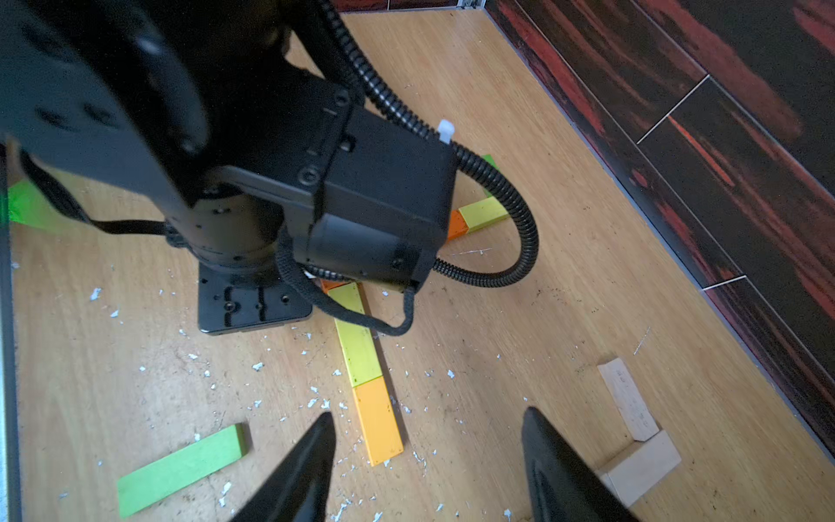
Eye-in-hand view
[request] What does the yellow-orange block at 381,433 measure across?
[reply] 1.1 inches
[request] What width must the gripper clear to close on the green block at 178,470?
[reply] 1.0 inches
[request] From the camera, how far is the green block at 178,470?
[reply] 8.5 inches
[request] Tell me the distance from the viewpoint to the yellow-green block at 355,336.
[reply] 11.0 inches
